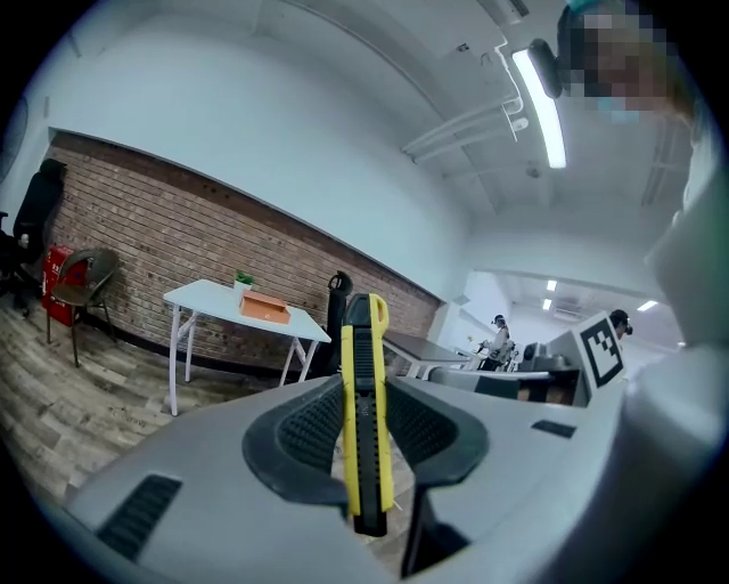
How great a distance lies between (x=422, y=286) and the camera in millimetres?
2264

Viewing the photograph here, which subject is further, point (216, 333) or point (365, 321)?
point (216, 333)

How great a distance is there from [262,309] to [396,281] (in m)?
1.693

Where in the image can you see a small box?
[263,305]

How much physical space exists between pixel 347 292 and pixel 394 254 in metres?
0.909

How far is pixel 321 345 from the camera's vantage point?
4.234 ft

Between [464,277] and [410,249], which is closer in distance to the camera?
[410,249]

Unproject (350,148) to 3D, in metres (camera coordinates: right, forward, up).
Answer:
(-0.145, 1.364, 1.365)

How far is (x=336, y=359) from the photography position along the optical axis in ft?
3.930

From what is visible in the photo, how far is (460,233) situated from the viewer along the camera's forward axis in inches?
105.30

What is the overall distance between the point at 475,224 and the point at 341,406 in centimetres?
357.9

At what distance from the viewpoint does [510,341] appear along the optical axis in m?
2.495

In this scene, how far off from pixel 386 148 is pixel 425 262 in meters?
1.481

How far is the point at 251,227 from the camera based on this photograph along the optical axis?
118.0 cm

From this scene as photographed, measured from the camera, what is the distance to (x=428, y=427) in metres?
0.067

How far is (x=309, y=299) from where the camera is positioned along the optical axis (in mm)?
1559

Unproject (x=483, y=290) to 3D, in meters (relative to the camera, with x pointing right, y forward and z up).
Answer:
(2.772, 3.576, 0.026)

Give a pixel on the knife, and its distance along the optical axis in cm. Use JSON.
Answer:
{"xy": [366, 399], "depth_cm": 10.4}

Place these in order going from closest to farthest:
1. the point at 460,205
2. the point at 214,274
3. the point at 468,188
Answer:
the point at 214,274 < the point at 468,188 < the point at 460,205
